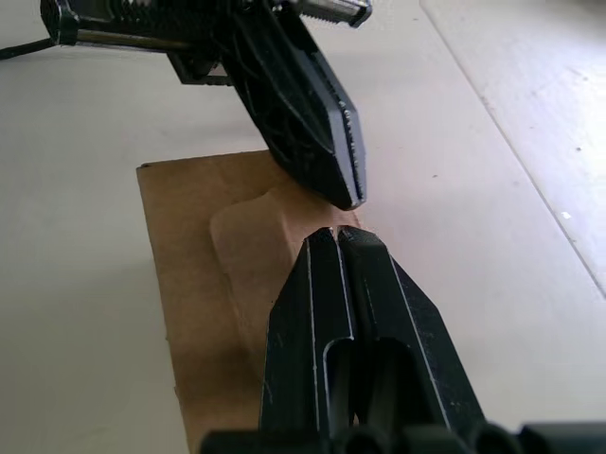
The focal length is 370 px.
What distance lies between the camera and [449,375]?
57mm

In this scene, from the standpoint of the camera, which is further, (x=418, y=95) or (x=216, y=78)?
(x=418, y=95)

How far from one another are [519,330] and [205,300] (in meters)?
0.142

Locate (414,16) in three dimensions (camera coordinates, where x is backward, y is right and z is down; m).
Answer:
(-0.288, 0.086, -0.164)

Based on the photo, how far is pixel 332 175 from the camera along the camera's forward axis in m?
0.112

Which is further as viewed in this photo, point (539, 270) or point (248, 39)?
point (539, 270)

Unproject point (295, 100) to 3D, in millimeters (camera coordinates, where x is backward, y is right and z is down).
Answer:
(-110, -2, -37)

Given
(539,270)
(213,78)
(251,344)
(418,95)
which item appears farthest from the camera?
(418,95)

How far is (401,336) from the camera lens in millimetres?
61

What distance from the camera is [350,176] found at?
113 mm

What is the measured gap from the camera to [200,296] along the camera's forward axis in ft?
0.348

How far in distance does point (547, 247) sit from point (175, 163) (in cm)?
19.0

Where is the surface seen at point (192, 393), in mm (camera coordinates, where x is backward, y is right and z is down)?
(-99, -30, 46)

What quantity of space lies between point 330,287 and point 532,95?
0.259 metres

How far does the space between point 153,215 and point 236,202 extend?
0.086ft

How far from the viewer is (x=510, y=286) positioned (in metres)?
0.179

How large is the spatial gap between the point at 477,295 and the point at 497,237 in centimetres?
3.9

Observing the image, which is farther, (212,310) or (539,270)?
(539,270)

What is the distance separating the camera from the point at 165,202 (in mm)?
119

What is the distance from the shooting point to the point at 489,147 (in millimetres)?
230

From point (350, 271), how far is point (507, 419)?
4.57 inches

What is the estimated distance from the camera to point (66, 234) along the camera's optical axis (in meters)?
0.155

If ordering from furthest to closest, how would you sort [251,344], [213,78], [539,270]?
[539,270] → [213,78] → [251,344]
